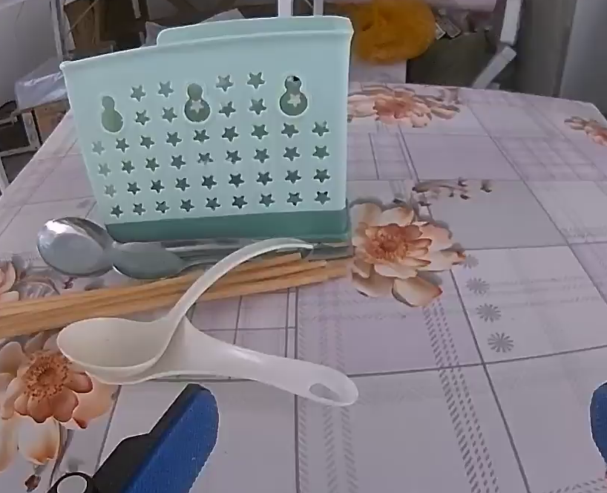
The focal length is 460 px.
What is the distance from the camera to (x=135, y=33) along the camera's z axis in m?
1.943

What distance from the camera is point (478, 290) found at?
0.268 m

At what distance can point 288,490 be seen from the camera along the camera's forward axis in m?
0.178

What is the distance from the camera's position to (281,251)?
0.965 feet

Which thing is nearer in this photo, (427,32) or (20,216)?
(20,216)

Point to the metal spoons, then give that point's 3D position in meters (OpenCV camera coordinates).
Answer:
(98, 248), at (-0.151, 0.000, 0.309)

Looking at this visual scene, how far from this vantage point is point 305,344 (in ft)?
0.808

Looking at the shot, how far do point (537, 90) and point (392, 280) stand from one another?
1.873 metres

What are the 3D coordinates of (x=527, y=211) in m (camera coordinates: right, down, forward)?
(0.180, -0.030, 0.337)

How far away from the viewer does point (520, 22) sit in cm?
183.2

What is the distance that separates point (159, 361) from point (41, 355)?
9.1 centimetres

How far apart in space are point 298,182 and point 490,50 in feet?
6.393

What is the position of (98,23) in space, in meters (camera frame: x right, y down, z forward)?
(-0.942, -0.946, 1.677)

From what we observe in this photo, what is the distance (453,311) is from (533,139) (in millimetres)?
299

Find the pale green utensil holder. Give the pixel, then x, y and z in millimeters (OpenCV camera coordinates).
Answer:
[209,140], at (-61, -65, 278)

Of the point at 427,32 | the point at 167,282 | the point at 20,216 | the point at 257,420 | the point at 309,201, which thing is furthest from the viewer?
the point at 427,32

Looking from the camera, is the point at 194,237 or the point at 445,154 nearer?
the point at 194,237

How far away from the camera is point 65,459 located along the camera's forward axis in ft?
0.629

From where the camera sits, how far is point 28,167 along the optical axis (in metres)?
0.480
